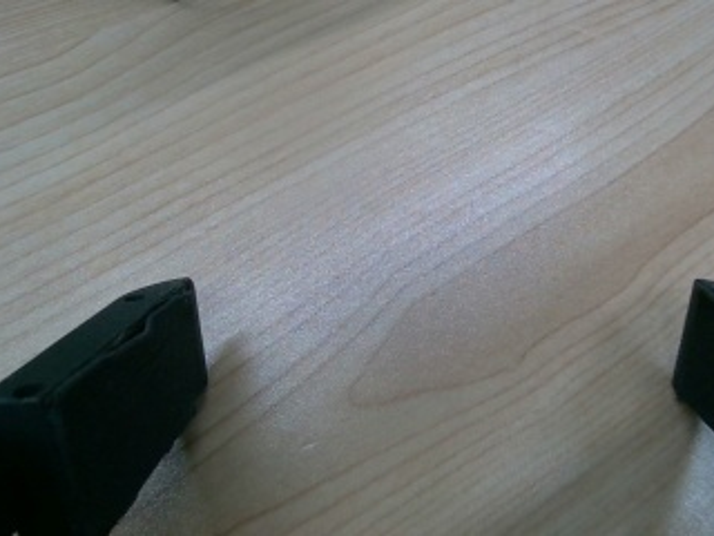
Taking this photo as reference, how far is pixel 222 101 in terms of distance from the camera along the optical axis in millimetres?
131

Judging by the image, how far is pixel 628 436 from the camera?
3.48 inches

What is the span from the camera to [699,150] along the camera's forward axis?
11.6cm

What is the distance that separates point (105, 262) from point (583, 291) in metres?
0.105

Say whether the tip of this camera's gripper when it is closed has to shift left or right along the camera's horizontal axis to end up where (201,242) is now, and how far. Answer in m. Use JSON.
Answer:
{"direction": "left", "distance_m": 0.053}

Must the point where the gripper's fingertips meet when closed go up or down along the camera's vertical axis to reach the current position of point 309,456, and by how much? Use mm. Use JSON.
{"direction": "down", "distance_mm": 28}

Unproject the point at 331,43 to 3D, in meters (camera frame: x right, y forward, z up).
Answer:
(-0.007, 0.138, 0.064)

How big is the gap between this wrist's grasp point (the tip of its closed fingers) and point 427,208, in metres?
0.021

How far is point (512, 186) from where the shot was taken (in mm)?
114

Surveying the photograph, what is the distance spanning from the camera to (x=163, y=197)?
0.118 metres

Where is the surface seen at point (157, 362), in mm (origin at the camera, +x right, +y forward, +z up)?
(-29, 73, -14)

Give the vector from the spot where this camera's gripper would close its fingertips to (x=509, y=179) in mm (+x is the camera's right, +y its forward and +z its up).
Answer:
(20, 3, 29)

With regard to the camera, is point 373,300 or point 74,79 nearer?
point 373,300

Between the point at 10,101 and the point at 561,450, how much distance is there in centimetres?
15.9

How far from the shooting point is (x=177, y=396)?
7.9 cm

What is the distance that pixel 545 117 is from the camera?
123 mm

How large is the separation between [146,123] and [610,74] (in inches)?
4.92

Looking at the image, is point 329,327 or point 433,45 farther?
point 433,45

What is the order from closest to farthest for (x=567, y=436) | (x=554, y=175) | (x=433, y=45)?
(x=567, y=436), (x=554, y=175), (x=433, y=45)

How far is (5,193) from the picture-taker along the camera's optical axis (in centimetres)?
12.1

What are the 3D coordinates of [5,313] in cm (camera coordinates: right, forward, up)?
(-7.4, 10.8, -1.0)

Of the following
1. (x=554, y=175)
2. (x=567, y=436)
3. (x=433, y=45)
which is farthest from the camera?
(x=433, y=45)

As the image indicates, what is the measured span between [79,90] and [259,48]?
49mm

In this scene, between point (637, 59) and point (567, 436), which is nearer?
point (567, 436)

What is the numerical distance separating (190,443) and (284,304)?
32 millimetres

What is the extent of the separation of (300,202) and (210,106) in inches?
1.55

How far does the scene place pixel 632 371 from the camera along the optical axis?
0.307 ft
